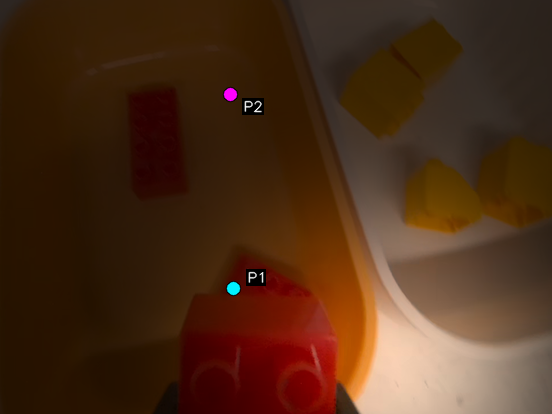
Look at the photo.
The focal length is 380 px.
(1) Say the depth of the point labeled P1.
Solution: Approx. 21.7 cm.
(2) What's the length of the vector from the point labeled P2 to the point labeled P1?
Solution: Approx. 12.6 cm.
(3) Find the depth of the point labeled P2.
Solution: Approx. 26.5 cm.
